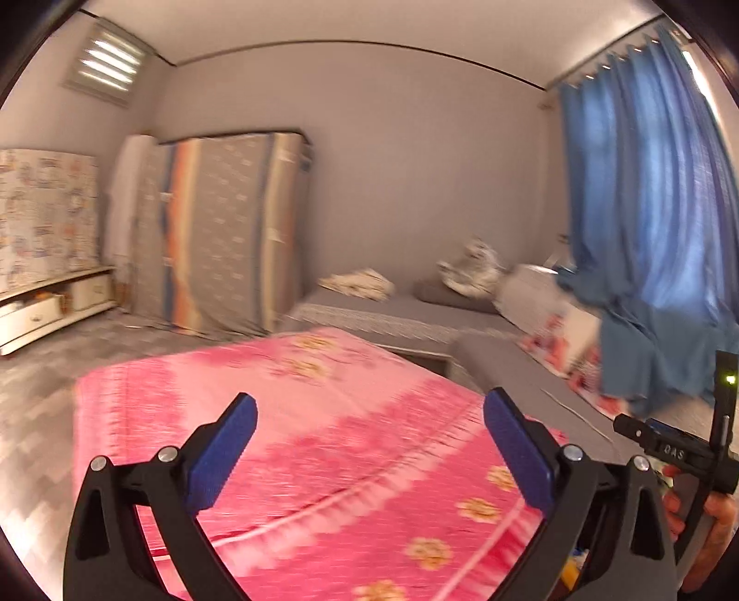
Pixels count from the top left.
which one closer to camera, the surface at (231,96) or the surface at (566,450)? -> surface at (566,450)
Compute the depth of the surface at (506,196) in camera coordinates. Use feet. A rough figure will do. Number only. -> 8
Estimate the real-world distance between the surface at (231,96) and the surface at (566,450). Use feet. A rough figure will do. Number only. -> 11
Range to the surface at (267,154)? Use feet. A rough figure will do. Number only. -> 6
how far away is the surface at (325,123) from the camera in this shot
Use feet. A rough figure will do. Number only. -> 7
